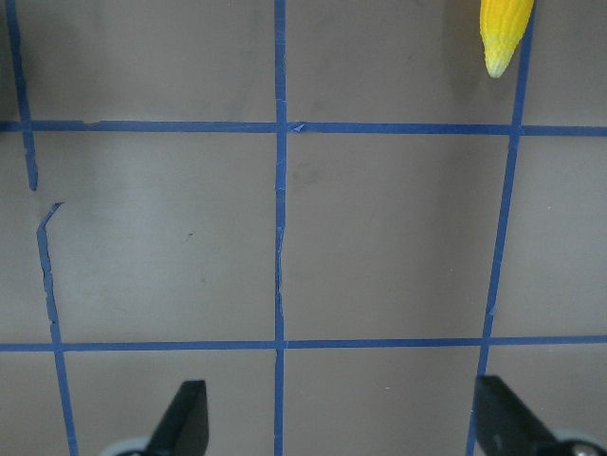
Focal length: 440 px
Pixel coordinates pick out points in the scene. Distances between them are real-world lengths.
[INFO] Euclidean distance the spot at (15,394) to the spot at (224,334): 0.25m
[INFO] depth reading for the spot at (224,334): 0.49m
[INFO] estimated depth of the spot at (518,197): 0.46m
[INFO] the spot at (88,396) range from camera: 0.50m
